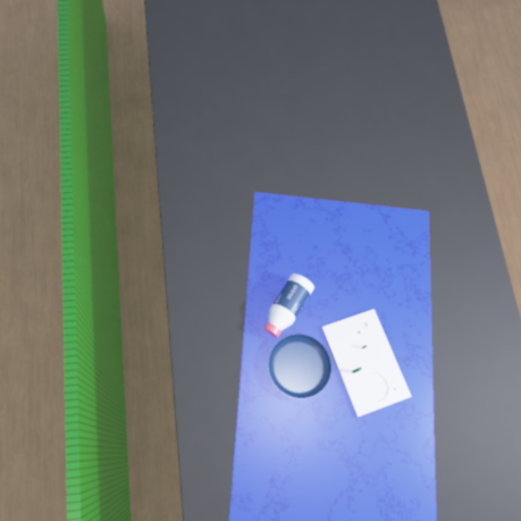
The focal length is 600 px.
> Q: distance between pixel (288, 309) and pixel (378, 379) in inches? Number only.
8.4
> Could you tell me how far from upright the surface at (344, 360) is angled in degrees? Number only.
89
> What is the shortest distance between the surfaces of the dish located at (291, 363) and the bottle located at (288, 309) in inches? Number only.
0.3
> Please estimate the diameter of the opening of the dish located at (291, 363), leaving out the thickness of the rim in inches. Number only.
4.6
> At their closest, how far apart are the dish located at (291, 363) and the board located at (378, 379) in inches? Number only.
0.5
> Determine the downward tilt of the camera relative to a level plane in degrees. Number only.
71
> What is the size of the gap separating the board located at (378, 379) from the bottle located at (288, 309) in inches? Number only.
2.1
